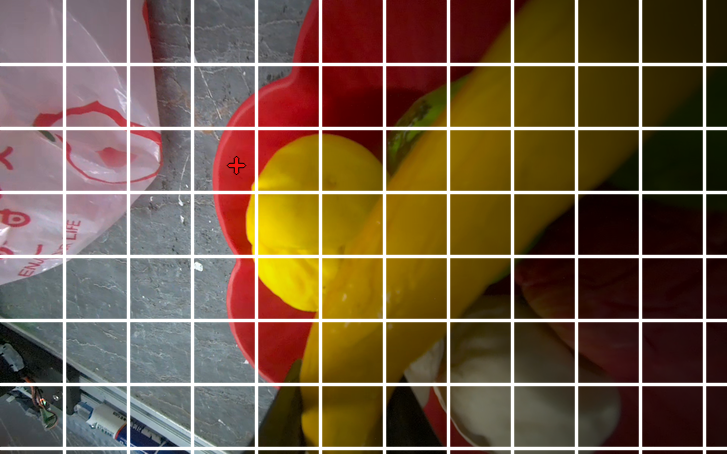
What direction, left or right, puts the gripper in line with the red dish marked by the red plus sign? Left.
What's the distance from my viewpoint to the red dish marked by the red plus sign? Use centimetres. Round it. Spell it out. Twelve centimetres.
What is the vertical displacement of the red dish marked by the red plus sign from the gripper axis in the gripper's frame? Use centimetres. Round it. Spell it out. Six centimetres up.
